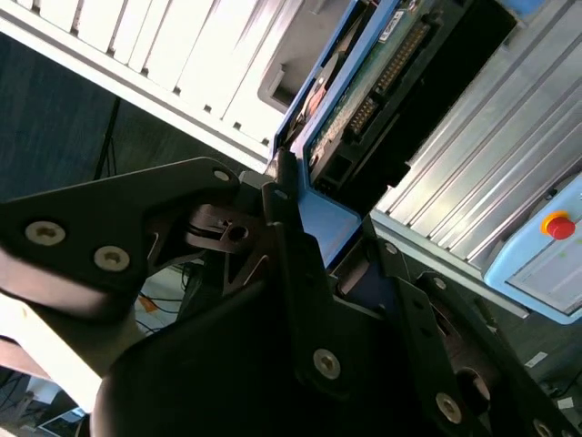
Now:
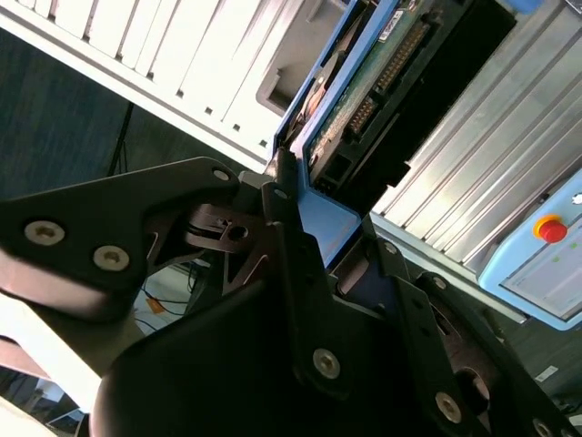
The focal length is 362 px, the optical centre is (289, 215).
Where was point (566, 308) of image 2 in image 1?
[569, 302]
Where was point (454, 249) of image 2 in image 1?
[459, 247]
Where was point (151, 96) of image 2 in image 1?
[145, 93]
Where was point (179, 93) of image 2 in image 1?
[176, 90]
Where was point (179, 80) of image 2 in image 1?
[176, 77]
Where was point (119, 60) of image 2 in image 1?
[111, 55]
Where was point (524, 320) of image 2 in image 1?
[526, 314]
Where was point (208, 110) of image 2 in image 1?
[207, 108]
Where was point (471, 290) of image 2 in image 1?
[476, 288]
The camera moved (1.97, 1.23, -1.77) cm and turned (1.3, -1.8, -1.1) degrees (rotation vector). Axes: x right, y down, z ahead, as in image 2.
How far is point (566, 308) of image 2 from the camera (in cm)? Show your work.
Match in image 1: (569, 302)
Lens distortion: small
Without the rotation = (569, 302) rotated by (-1.3, 1.8, 1.1) degrees = (588, 319)
Parallax in x = 588 - 566 = 22 px
Pixels from centre = 588 - 289 = 299 px
Depth = (focal length * move right - pixels from centre * move ahead) / parallax = (362 * 1.97 - 299 * (-1.77)) / 22 = (713.14 - (-529.23)) / 22 = 1242.37 / 22 = 56.5 cm
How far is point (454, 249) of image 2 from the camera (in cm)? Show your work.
Match in image 1: (459, 247)
Lens distortion: small
Without the rotation = (459, 247) rotated by (-1.3, 1.8, 1.1) degrees = (473, 259)
Parallax in x = 473 - 454 = 19 px
Pixels from centre = 473 - 289 = 184 px
Depth = (focal length * move right - pixels from centre * move ahead) / parallax = (362 * 1.97 - 184 * (-1.77)) / 19 = (713.14 - (-325.68)) / 19 = 1038.82 / 19 = 54.7 cm
